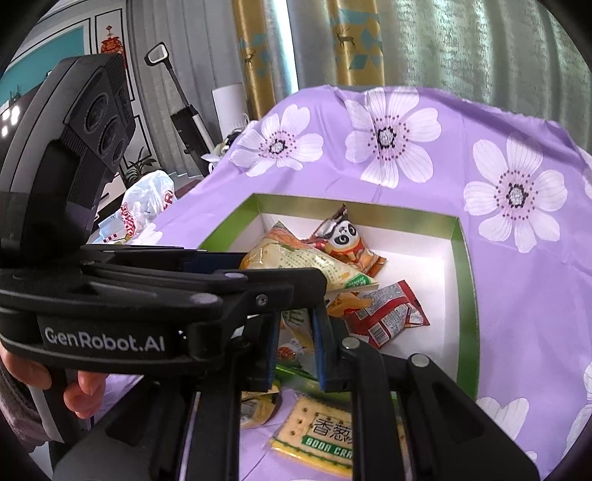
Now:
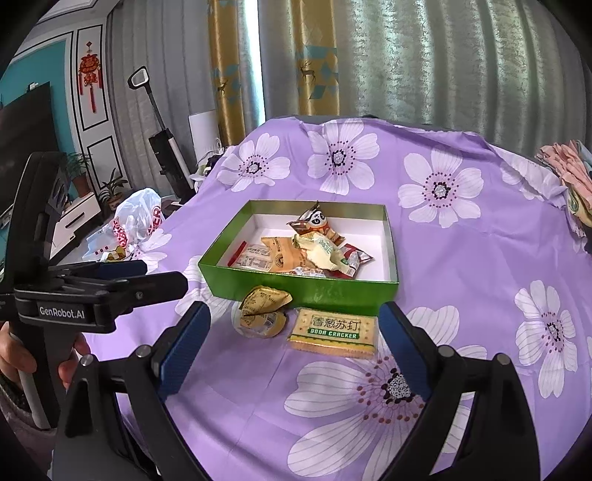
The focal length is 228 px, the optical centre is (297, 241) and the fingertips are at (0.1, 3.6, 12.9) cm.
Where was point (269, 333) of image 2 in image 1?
[245, 426]
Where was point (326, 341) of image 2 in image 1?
[328, 462]
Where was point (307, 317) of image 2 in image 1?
[307, 415]
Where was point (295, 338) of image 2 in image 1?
[281, 447]
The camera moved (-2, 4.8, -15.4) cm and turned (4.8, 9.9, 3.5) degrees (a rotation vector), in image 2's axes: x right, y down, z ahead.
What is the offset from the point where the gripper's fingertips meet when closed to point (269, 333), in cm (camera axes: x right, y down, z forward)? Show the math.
Same point in image 1: (245, 426)
Lens distortion: too large to triangulate
Estimated depth: about 26.7 cm
Right of the camera: about -3.5 cm
Down from the camera: about 11.5 cm
Offset = (right, down, depth) - fingertips = (-3.5, 11.5, 26.7) - (0.1, 3.6, 12.9) = (-3.6, 7.9, 13.8) cm
Between the fingers? no
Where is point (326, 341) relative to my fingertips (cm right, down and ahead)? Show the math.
Same point in image 1: (328, 462)
Lens distortion: too large to triangulate
Estimated depth: about 24.8 cm
Right of the camera: about 3.5 cm
Down from the camera: about 11.7 cm
Offset = (right, down, depth) - fingertips = (3.5, 11.7, 24.8) - (0.1, 3.6, 12.9) = (3.4, 8.1, 11.9) cm
Between the fingers? no
